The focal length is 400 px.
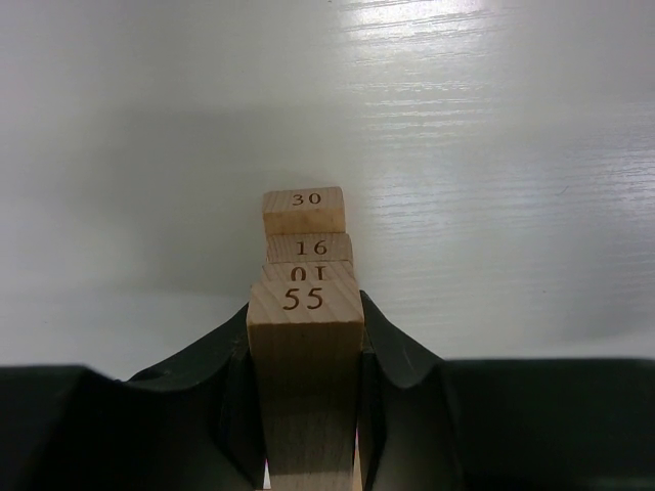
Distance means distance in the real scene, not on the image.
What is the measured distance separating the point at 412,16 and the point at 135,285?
4.94 inches

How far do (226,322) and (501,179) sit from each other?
3.84 inches

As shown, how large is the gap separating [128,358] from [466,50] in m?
0.17

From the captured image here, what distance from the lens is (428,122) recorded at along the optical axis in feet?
0.39

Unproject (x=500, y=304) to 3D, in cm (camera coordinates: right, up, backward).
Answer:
(6.9, -2.4, -16.2)

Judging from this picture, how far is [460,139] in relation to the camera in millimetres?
123

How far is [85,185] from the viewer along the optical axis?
0.12 m

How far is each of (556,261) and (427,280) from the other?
0.05 metres

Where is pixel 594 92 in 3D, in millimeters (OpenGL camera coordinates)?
(78, 46, -118)

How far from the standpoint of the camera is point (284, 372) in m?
0.09

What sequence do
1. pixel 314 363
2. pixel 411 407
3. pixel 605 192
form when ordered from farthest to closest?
pixel 605 192 > pixel 314 363 > pixel 411 407

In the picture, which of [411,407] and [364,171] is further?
[364,171]

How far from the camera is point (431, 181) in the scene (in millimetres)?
130

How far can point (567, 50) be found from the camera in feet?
0.37

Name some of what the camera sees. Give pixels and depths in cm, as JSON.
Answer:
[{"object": "tower", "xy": [307, 230], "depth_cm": 12.1}]

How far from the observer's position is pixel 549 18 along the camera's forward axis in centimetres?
10.7

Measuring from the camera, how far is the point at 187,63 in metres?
0.11

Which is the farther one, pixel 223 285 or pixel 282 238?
pixel 223 285
